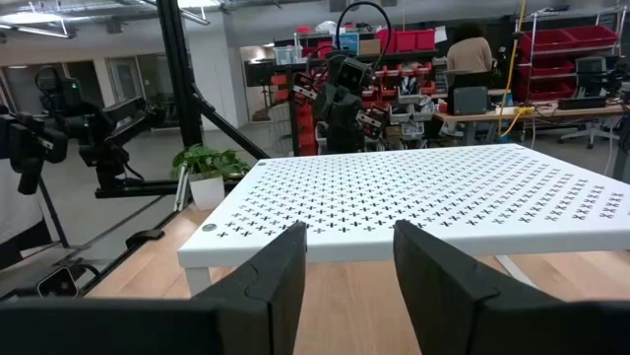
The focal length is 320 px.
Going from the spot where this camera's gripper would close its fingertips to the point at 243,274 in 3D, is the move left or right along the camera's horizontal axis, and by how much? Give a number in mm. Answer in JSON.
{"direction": "left", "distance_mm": 26}

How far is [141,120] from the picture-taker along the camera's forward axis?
902 millimetres

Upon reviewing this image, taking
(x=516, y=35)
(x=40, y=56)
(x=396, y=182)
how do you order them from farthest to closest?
1. (x=40, y=56)
2. (x=516, y=35)
3. (x=396, y=182)

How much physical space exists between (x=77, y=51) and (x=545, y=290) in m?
5.638

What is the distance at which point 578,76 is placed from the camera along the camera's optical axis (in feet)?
11.941

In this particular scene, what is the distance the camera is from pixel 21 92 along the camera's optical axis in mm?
4118

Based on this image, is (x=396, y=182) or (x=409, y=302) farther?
(x=396, y=182)

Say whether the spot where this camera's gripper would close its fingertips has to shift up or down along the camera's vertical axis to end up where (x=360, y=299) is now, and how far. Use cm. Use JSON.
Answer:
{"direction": "down", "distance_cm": 12.3}

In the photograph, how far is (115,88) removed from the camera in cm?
450.4

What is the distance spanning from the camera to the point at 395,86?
8.466 ft

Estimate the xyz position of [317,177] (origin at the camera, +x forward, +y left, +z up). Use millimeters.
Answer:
(323, 0, 2)

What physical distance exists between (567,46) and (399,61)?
2.652m

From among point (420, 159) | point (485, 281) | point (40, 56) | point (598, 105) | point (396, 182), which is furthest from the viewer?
point (40, 56)

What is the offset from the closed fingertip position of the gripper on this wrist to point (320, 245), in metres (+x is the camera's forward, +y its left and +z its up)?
(0.085, 0.009, -0.021)

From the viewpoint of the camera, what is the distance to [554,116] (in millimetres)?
2574

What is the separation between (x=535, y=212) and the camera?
20.9 cm

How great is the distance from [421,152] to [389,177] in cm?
11.1

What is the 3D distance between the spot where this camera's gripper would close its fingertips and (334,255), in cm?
9.0

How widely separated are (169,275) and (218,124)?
1.318 ft

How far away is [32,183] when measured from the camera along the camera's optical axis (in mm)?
696

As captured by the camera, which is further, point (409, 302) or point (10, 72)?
point (10, 72)

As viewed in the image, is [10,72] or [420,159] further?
[10,72]

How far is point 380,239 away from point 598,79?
4.674 metres

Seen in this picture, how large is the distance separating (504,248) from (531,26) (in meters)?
4.672

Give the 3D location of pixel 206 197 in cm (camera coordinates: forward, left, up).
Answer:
(69.4, 24.1, -3.9)

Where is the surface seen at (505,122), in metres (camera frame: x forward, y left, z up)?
(2.709, -1.606, 0.485)

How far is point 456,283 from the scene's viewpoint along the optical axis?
0.212 ft
